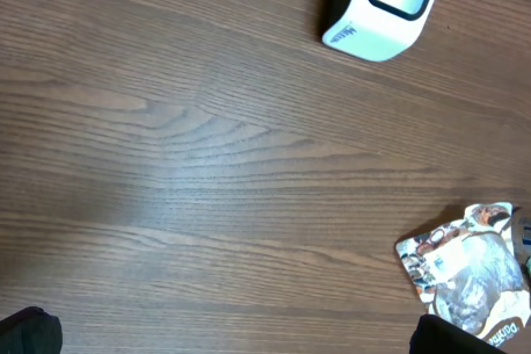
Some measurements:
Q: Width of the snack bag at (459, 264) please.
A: 0.119 m
